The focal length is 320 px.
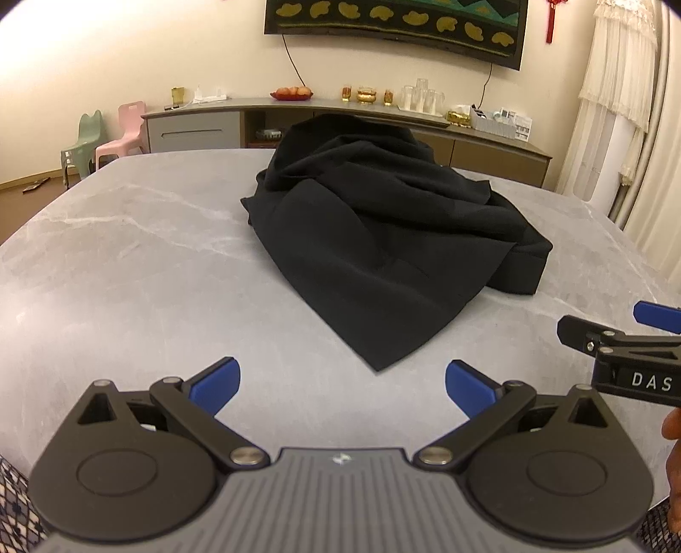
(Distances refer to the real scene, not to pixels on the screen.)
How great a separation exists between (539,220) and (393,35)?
1.426 metres

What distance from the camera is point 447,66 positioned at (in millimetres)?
1381

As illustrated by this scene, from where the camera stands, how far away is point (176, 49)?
4.399ft

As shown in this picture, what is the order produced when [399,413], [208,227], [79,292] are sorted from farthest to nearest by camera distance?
[208,227] > [79,292] > [399,413]

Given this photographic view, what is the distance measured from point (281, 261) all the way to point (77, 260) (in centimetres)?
27.1

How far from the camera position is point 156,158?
1.970 ft

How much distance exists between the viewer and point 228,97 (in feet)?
5.166

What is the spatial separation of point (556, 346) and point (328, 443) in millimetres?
227

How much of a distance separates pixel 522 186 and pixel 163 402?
77.0 cm

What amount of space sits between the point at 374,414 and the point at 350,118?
36.0cm

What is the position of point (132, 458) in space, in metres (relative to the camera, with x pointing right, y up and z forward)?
(-0.047, -0.037, 0.053)

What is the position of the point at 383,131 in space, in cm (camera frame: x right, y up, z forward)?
(5.5, 21.2, 37.9)

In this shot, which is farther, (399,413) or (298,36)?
(298,36)

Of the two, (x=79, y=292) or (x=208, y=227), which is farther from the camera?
(x=208, y=227)

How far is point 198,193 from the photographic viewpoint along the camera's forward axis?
44.1 centimetres

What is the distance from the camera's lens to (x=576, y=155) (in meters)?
1.342

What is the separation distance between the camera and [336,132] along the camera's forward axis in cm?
38.5

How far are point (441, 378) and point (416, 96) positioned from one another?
1.666 meters

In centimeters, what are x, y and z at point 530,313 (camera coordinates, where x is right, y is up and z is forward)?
(19.2, -2.1, 28.4)

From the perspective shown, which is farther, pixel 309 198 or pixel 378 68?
pixel 378 68

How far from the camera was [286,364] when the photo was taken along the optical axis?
22.2 cm

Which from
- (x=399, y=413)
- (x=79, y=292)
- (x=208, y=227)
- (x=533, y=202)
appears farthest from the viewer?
(x=533, y=202)

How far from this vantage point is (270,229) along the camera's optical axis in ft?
1.031
